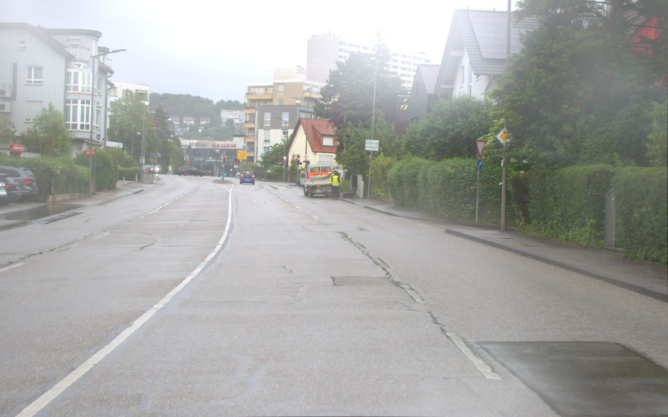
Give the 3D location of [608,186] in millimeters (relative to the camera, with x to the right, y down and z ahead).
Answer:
(5992, -380, 25789)

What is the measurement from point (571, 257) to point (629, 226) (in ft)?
4.42

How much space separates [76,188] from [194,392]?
178ft

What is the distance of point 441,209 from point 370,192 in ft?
87.0

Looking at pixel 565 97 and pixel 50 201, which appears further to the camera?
pixel 50 201

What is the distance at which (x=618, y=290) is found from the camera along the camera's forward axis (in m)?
17.2

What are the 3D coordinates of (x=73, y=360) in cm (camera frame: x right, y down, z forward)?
(-221, 133, 1023)

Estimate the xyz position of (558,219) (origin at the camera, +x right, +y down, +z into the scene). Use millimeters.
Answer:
(5888, 385, 30906)

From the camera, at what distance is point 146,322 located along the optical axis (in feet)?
42.6

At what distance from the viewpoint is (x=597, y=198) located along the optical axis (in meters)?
26.2

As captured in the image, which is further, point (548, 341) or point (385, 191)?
point (385, 191)

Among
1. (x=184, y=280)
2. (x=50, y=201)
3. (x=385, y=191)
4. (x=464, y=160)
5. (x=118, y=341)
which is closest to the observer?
(x=118, y=341)

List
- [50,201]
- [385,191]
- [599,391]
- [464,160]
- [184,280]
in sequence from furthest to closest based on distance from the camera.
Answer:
[385,191], [50,201], [464,160], [184,280], [599,391]

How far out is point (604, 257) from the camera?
23.0 m

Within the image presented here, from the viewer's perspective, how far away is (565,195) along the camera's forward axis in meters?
30.0

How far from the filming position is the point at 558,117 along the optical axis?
31.5 meters

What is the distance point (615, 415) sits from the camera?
8101 millimetres

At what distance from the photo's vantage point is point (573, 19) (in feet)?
104

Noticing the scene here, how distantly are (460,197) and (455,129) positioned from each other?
3171 millimetres

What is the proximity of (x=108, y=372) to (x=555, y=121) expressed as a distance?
929 inches

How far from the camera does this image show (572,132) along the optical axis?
30.9m

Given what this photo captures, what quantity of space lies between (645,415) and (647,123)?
20.2 m

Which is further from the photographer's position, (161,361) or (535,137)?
(535,137)
